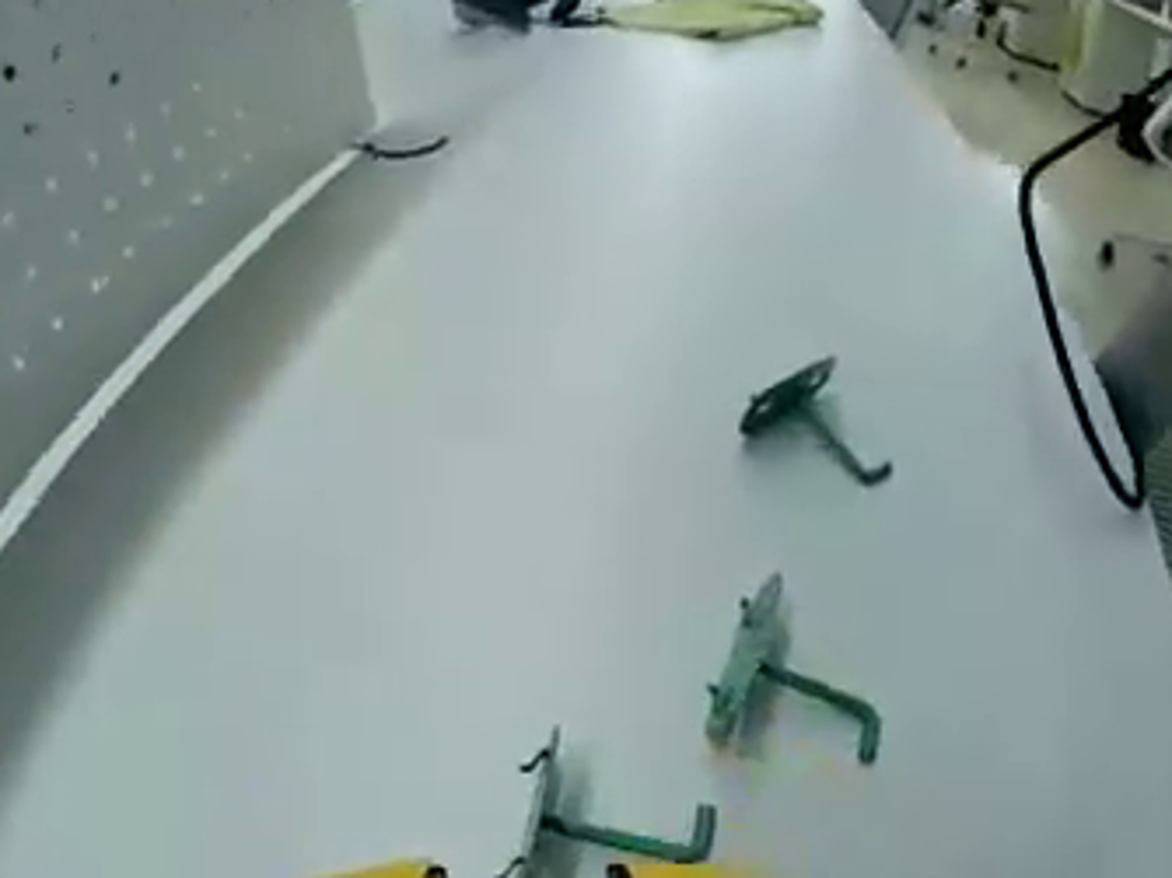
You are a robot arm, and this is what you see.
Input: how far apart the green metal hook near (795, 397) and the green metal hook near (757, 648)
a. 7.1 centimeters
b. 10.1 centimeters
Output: b
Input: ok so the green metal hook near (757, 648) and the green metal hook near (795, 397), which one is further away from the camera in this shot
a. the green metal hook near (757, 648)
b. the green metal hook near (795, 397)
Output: b
